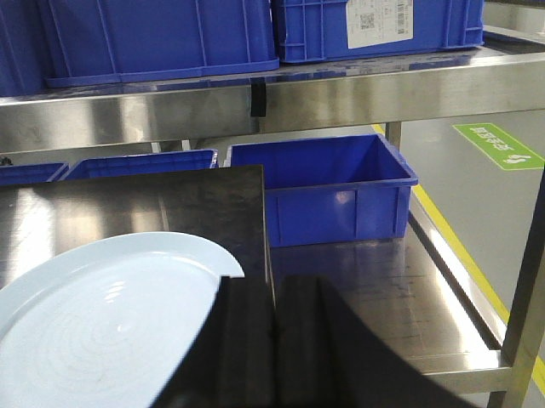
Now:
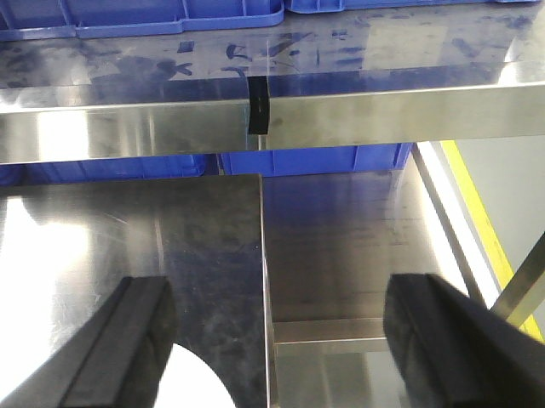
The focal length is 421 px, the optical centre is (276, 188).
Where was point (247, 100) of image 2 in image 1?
[249, 86]
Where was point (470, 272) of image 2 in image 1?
[478, 316]
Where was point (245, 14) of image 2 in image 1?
[250, 61]
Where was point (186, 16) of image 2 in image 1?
[204, 64]
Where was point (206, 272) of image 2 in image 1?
[215, 213]
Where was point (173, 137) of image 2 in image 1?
[192, 120]
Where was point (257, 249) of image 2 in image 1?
[258, 200]
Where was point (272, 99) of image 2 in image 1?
[267, 84]
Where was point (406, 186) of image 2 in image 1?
[408, 250]
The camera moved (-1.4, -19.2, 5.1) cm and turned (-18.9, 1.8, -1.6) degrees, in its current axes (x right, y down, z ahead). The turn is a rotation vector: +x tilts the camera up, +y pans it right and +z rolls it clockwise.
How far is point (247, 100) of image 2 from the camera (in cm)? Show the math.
In image 1: (249, 86)
Lens distortion: small
With the camera's turn undone = (249, 86) rotated by (18.9, -1.8, 1.6) degrees = (236, -82)
Shift in y = -82 - 100 = -182 px
Pixels from centre = -82 - 188 = -270 px
Depth = (focal length × move down - pixels from centre × move ahead) / shift = (421 × (-19.2) - (-270) × 5.1) / (-182) = (-8083.2 - (-1377)) / (-182) = -6706.2 / (-182) = 36.8 cm
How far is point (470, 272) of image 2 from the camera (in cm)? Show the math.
In image 1: (478, 316)
Lens distortion: small
With the camera's turn undone = (478, 316) rotated by (18.9, -1.8, 1.6) degrees = (452, 178)
Shift in y = 178 - 272 = -94 px
Pixels from centre = 178 - 188 = -10 px
Depth = (focal length × move down - pixels from centre × move ahead) / shift = (421 × (-19.2) - (-10) × 5.1) / (-94) = (-8083.2 - (-51)) / (-94) = -8032.2 / (-94) = 85.4 cm
